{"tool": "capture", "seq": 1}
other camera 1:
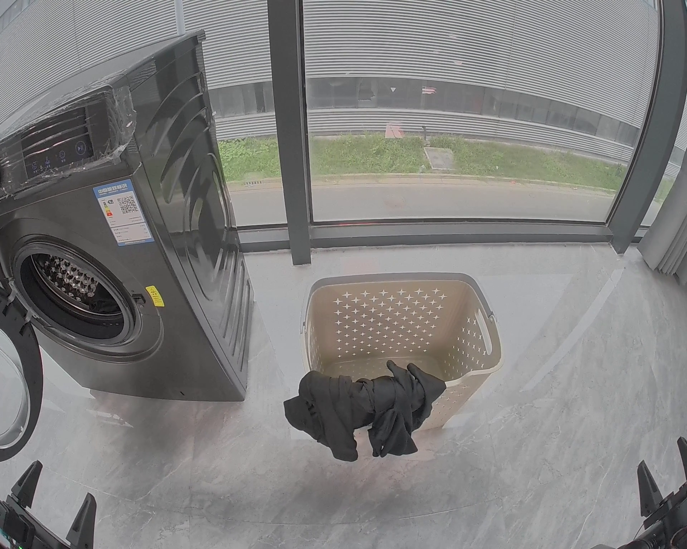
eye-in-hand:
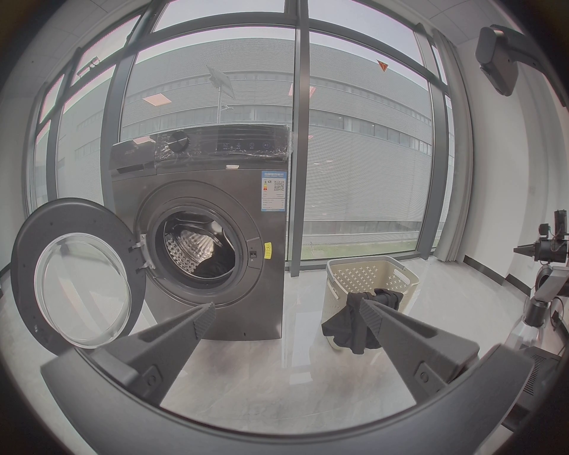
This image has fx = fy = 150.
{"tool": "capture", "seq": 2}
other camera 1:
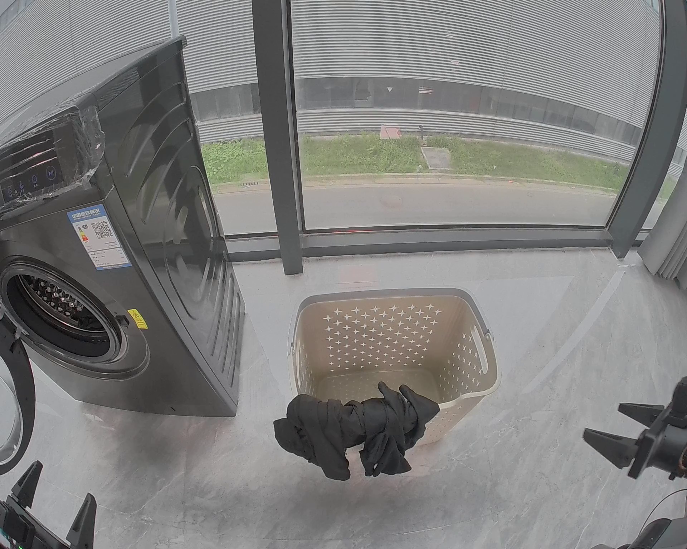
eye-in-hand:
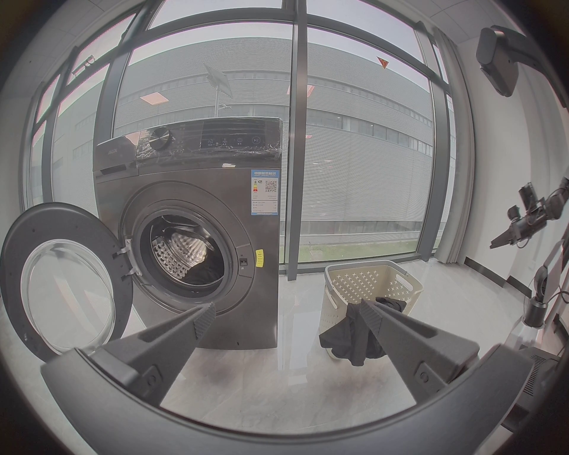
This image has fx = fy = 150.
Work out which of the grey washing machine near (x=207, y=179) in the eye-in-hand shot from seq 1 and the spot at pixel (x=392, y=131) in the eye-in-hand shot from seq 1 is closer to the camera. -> the grey washing machine near (x=207, y=179) in the eye-in-hand shot from seq 1
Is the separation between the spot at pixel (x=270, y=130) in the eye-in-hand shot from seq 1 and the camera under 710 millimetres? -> yes
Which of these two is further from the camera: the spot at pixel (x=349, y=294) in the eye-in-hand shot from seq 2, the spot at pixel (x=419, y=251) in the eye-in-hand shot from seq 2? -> the spot at pixel (x=419, y=251) in the eye-in-hand shot from seq 2
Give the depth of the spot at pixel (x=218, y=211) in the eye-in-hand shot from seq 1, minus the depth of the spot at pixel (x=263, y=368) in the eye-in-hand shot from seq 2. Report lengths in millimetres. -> -63 millimetres
